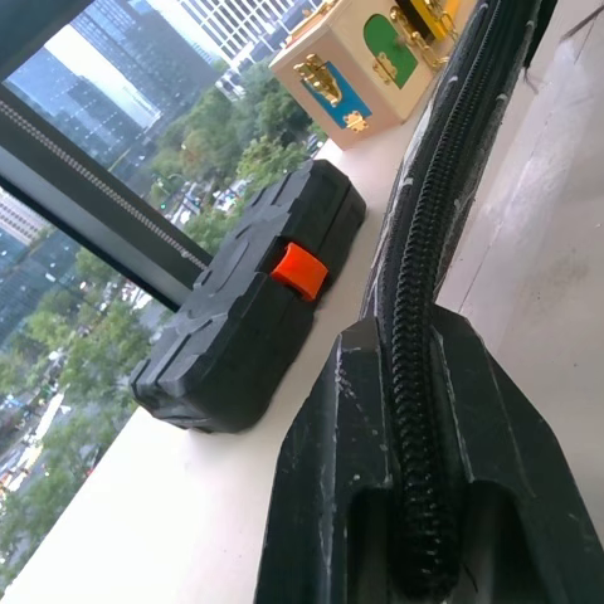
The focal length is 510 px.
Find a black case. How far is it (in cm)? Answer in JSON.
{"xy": [246, 316], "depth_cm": 29.5}
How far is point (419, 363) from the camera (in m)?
0.07
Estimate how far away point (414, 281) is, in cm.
8.0
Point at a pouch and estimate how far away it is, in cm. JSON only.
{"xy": [422, 316], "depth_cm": 7.6}
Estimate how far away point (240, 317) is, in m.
0.29
